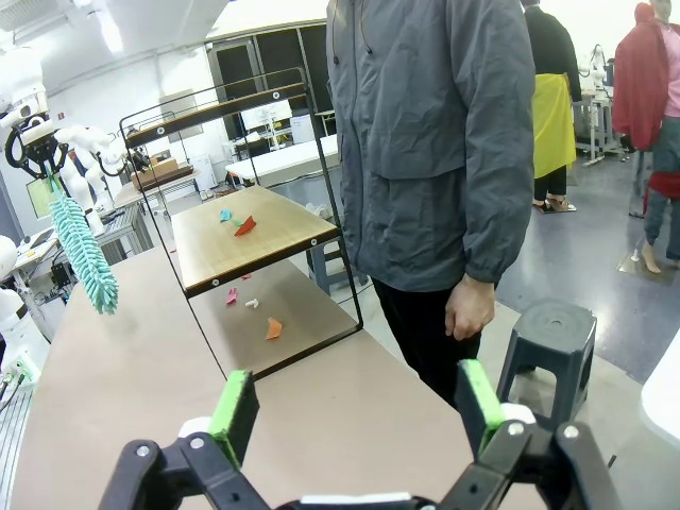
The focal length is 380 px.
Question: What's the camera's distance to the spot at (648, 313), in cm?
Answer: 140.1

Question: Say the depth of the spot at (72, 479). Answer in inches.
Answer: 14.1

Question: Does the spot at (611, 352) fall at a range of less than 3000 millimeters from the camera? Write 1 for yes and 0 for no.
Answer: 1

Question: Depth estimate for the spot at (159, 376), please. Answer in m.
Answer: 0.537

